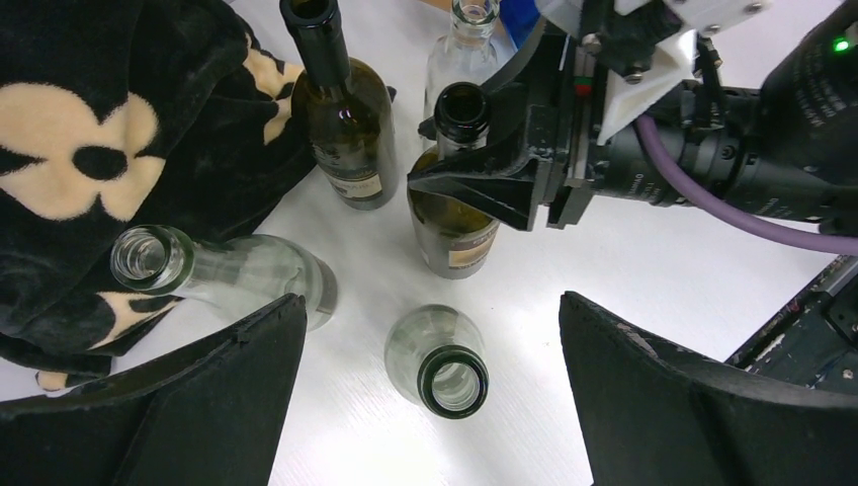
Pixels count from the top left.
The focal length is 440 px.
Please say if the olive-green wine bottle near (x=454, y=228) is on the left or right of the tool. Format: JSON
Answer:
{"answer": "right"}
How far must I push the gripper forward so the fingertips line up with the olive-green wine bottle near (x=454, y=228)? [meters] Format: JSON
Answer:
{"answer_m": 0.120}
